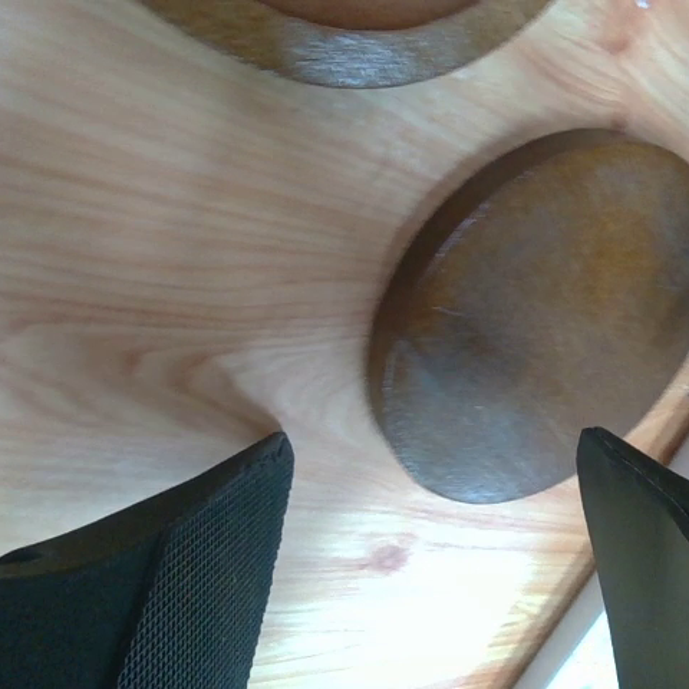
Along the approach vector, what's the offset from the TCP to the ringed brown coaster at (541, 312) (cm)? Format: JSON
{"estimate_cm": 2.7}

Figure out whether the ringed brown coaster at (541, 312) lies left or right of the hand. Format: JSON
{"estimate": "right"}

